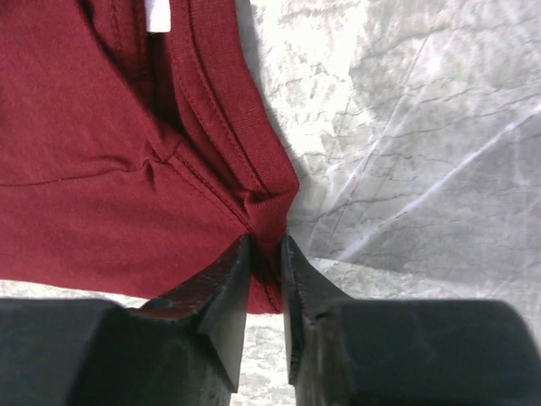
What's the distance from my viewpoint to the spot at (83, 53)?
4.7 in.
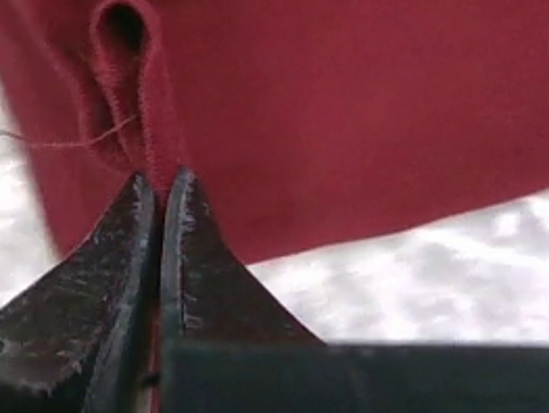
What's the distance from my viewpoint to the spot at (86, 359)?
2.8 in.
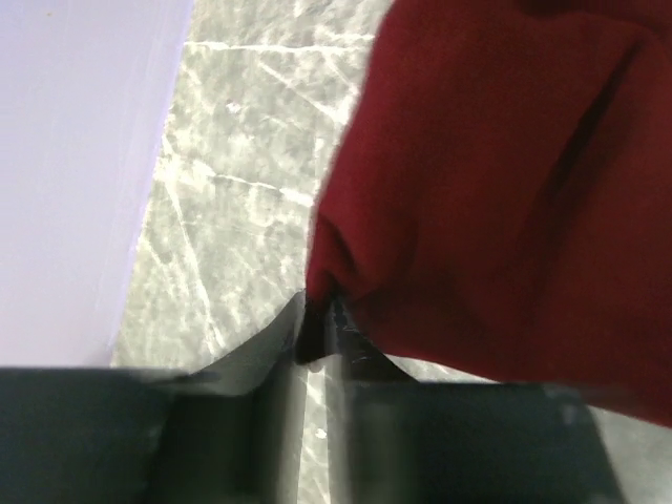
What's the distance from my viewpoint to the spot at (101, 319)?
17.4 in.
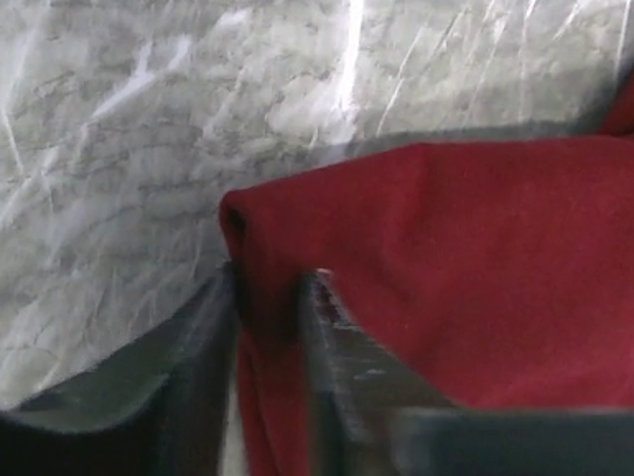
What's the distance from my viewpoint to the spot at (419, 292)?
6.4 in.
